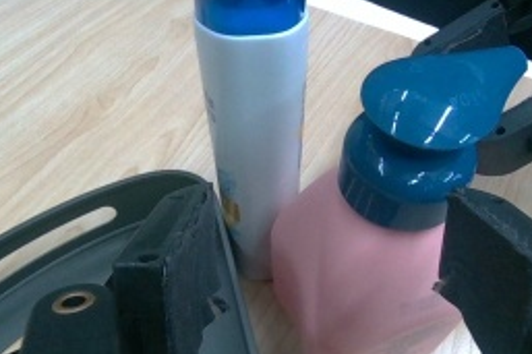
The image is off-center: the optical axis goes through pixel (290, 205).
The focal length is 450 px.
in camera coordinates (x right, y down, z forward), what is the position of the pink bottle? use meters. (0.021, 0.008, 0.137)
